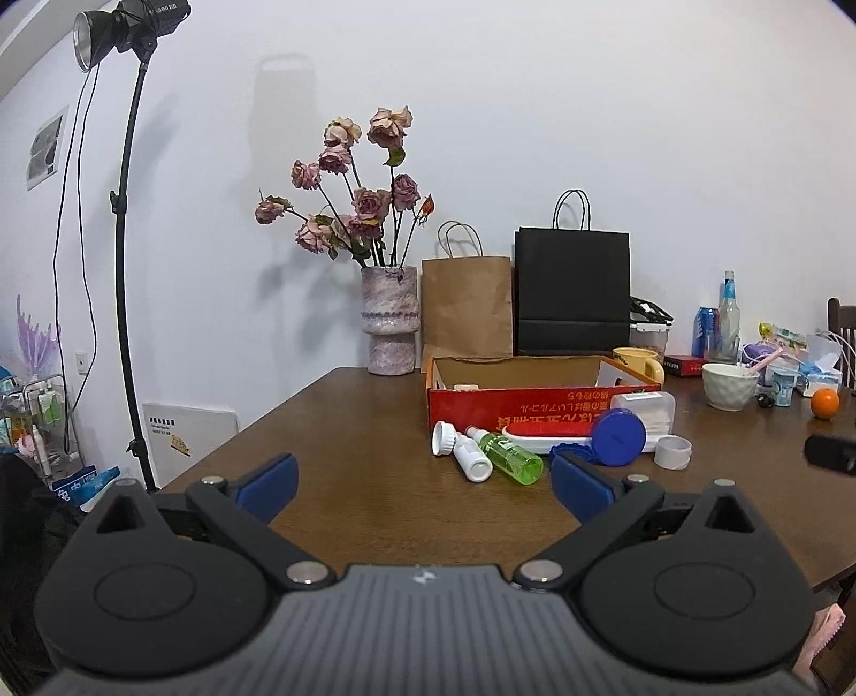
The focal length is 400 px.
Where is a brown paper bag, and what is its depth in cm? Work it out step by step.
Position in the image: (468, 320)
Edge pixels: (422, 296), (511, 296)
Size in pixels = 511 - 422 = 89 px
Physical size ≈ 20.4 cm
Depth = focal length · physical size / size in pixels = 400 · 20.4 / 89 = 91.7 cm
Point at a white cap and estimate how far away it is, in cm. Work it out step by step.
Position in the image: (444, 436)
Edge pixels: (439, 455), (447, 423)
Size in pixels = √((447 - 439)² + (455 - 423)²) = 33 px
Physical size ≈ 3.9 cm
Depth = focal length · physical size / size in pixels = 400 · 3.9 / 33 = 47.3 cm
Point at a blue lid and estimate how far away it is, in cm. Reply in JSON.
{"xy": [619, 433], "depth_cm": 40.0}
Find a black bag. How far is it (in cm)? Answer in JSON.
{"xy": [572, 276], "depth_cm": 79.5}
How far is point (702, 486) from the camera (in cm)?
33.6
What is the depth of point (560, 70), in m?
0.80
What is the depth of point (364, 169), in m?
0.91
